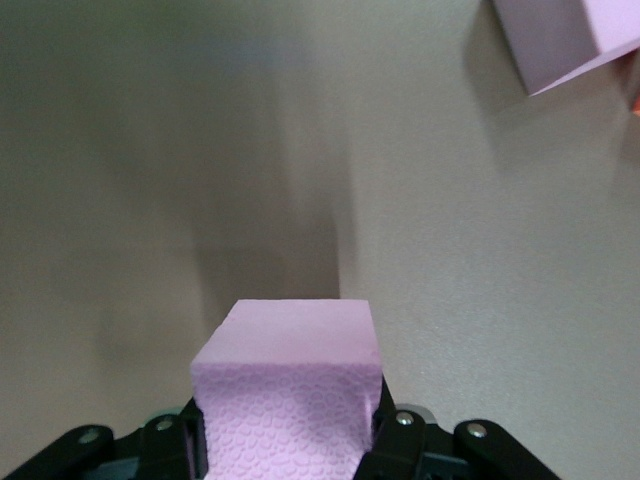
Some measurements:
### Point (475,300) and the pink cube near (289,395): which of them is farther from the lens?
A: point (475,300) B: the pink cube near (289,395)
A

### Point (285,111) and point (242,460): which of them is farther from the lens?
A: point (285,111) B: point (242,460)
A

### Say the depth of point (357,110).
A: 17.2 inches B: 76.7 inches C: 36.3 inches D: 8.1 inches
D

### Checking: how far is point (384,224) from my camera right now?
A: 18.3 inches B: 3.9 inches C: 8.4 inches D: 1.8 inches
C

